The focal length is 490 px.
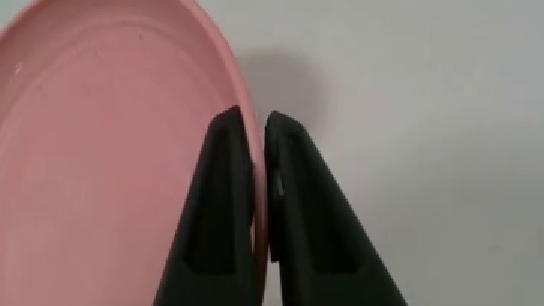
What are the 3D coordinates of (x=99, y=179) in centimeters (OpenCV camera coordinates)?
(-6.1, 0.9, 16.7)

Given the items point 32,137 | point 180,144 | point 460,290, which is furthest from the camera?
point 460,290

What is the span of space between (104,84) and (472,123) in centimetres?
21.2

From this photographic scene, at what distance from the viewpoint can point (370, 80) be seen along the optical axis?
34.0 cm

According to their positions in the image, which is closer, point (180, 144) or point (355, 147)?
point (180, 144)

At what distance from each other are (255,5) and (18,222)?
323 mm

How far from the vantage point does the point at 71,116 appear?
180 mm

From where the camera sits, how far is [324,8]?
1.316 feet

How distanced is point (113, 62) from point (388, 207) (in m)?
0.18

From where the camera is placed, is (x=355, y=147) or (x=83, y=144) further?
(x=355, y=147)

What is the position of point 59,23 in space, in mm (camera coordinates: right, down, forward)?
(-82, -50, 180)

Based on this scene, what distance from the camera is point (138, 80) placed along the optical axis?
16.5 cm

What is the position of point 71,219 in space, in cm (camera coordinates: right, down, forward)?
(-7.3, 2.4, 17.0)

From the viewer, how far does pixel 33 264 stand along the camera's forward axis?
17.3 cm

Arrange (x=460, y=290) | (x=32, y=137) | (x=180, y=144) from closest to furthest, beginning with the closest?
(x=180, y=144) → (x=32, y=137) → (x=460, y=290)

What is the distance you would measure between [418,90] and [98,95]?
214mm

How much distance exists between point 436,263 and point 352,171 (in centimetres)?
7.5

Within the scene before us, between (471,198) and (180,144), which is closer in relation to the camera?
(180,144)

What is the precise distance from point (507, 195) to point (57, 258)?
218mm

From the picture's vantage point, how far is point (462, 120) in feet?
0.97

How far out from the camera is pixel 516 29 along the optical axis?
310 millimetres

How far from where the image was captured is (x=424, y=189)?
0.28 meters

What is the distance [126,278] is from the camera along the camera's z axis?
0.15 m
